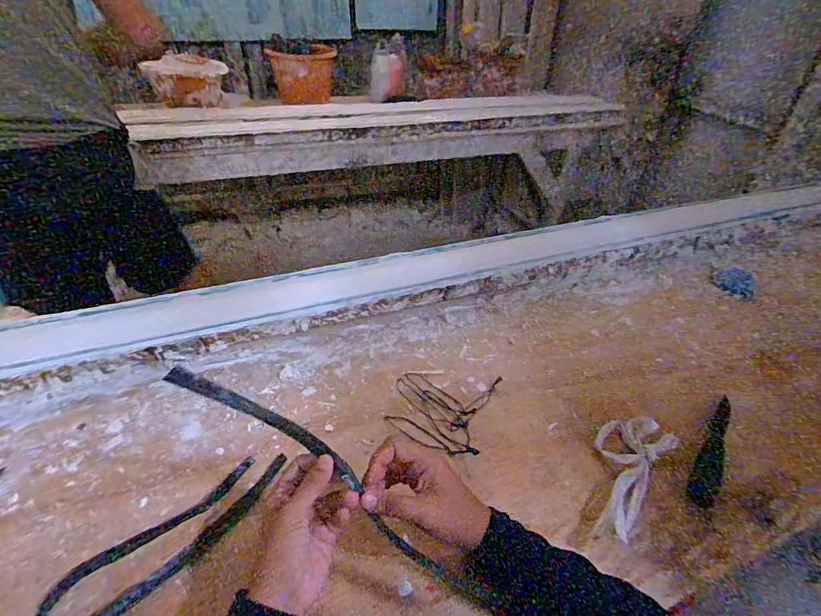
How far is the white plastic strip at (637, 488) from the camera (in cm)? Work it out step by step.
Opposite edges: (652, 418), (594, 536)
Real size ≈ 15.9 cm
Size in the image = sqrt((652 - 594)^2 + (536 - 418)^2) = 131 px
Focal length ≈ 410 px
Depth = focal length * real size / size in the image = 410 * 15.9 / 131 = 49.8 cm
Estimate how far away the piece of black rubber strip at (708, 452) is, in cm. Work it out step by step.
Opposite edges: (725, 395), (698, 507)
Real size ≈ 14.5 cm
Size in the image = sqrt((725 - 698)^2 + (507 - 395)^2) = 115 px
Depth = focal length * real size / size in the image = 410 * 14.5 / 115 = 51.7 cm
